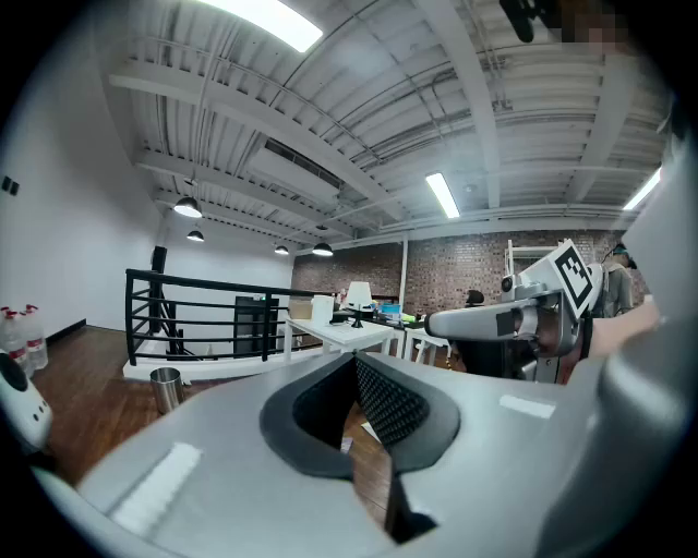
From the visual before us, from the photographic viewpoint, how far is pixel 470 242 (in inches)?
109.87

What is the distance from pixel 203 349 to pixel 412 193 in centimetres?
715.0

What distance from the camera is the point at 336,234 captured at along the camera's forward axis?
17.895 feet

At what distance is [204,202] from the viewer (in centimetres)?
326.8

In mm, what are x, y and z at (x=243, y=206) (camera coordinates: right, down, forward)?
(-2728, -1882, 3735)

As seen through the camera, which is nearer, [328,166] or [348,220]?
[328,166]

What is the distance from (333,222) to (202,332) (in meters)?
5.756

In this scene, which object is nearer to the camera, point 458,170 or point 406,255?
point 458,170

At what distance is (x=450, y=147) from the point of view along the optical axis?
5.063 feet

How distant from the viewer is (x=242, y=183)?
8.503 feet

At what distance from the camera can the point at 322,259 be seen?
19.212ft

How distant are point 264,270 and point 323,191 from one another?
467.3 cm

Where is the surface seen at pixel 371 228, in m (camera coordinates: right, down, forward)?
(0.592, -1.192, 3.854)

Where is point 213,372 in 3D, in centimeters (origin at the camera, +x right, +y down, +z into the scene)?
(-133.1, 94.8, 123.1)

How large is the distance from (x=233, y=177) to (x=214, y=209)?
5.728ft

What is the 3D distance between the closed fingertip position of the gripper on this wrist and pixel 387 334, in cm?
125.4

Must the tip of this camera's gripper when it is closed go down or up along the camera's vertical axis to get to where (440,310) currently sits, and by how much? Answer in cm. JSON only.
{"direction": "down", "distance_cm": 61.8}

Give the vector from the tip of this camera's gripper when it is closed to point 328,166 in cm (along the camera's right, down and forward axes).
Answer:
(-24.9, -154.5, 183.4)

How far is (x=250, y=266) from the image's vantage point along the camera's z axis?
18.421 ft

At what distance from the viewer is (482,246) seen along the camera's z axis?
261.7 cm

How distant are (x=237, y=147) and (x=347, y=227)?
3.308 metres

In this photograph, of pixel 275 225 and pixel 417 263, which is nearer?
pixel 417 263

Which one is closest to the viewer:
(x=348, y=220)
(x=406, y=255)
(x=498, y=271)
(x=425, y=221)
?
(x=498, y=271)

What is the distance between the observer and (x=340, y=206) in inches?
118.76

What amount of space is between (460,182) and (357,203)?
6.516 ft

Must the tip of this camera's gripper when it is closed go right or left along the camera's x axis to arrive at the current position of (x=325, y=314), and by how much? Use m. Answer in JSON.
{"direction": "left", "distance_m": 0.161}

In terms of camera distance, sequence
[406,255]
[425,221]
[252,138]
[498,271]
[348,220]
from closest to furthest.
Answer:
1. [252,138]
2. [498,271]
3. [425,221]
4. [406,255]
5. [348,220]
